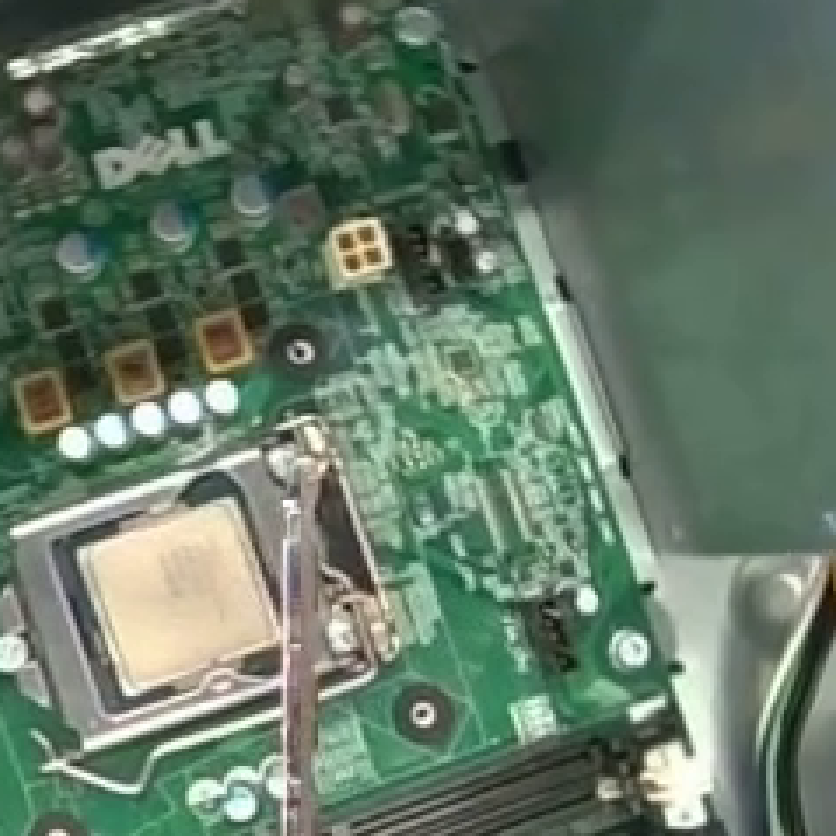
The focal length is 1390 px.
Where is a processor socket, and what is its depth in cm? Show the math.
Location: (145, 589)
Opposite edges: (35, 651), (367, 540)
Size in the image = sqrt((367 - 35)^2 + (651 - 540)^2) = 350 px
Real size: about 6.8 cm
Distance = focal length * real size / size in the image = 1390 * 6.8 / 350 = 27.0 cm
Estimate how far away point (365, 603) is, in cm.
27.2
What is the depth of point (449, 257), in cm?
27.6
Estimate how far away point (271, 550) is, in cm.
26.8
